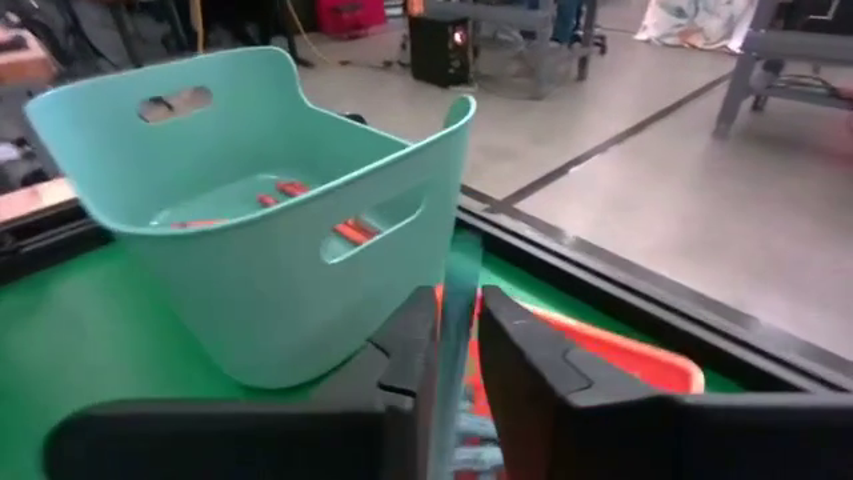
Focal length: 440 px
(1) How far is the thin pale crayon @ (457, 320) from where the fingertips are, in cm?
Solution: approximately 0.7 centimetres
